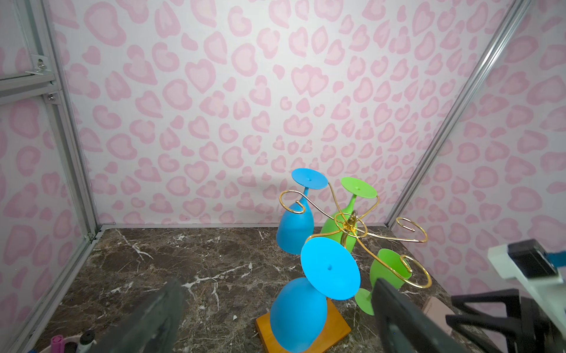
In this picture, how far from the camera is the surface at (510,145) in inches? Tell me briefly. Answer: The surface at (510,145) is at a depth of 24.6 in.
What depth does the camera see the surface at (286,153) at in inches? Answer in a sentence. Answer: In this image, the depth of the surface at (286,153) is roughly 26.9 in.
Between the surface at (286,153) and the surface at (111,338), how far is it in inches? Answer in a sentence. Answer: Taking depth into account, the surface at (111,338) and the surface at (286,153) are 25.2 in apart.
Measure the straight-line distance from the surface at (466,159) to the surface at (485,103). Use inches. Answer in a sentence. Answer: As the crow flies, the surface at (466,159) to the surface at (485,103) is 7.2 in.
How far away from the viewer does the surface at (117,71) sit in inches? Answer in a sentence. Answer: The camera sees the surface at (117,71) at a depth of 18.3 in.
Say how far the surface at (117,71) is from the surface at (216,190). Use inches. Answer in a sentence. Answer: The actual distance between the surface at (117,71) and the surface at (216,190) is close to 15.2 in.
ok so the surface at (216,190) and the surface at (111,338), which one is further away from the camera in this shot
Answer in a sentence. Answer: Looking at the surface at (216,190) and the surface at (111,338), the one further back is the surface at (216,190).
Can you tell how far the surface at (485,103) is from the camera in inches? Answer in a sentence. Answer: The z-distance from the camera to the surface at (485,103) is 27.0 in.
